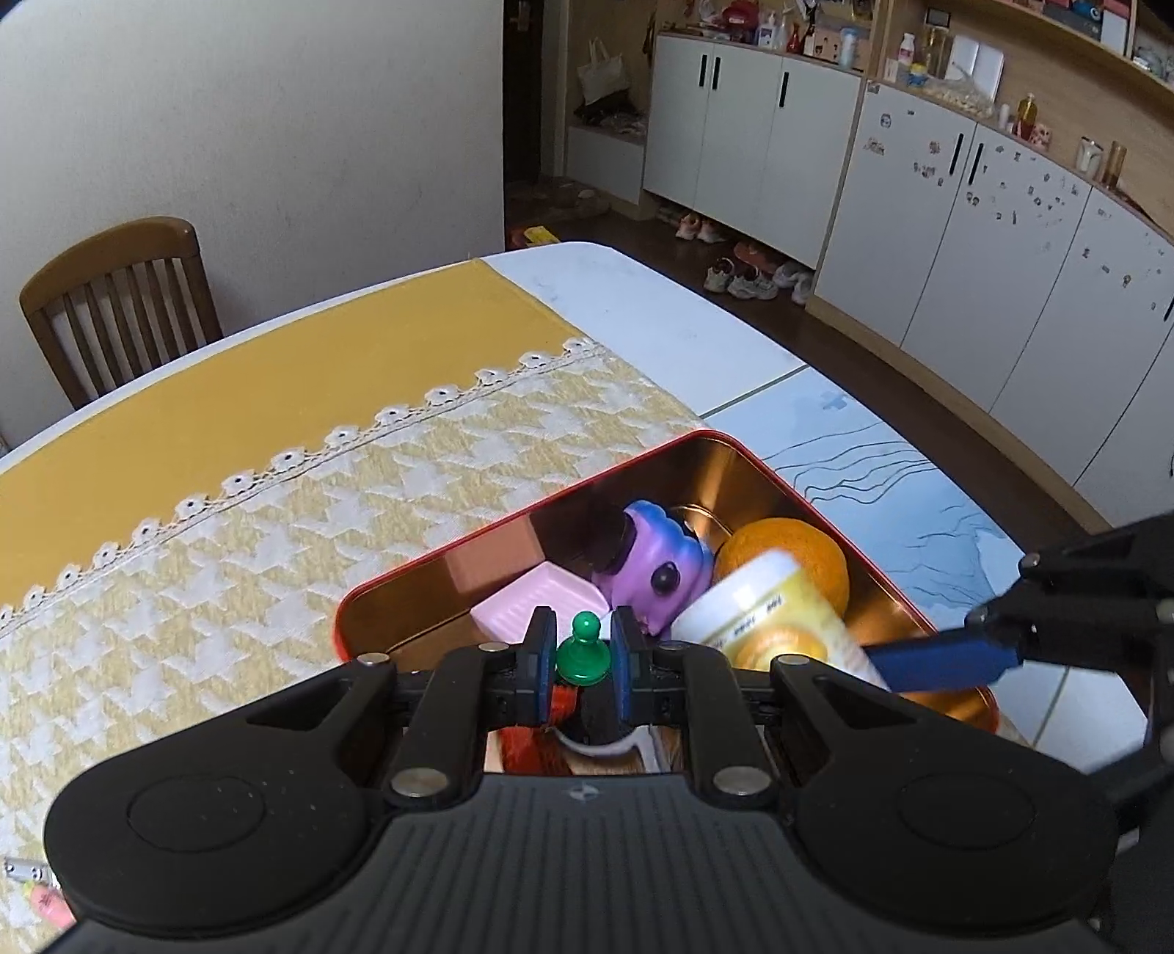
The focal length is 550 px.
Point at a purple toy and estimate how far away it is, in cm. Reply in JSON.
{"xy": [650, 564], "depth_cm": 20.0}
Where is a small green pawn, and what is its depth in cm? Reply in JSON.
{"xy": [585, 657], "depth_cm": 14.4}
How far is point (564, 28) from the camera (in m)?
2.09
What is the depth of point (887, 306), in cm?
165.1
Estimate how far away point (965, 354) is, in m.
1.47
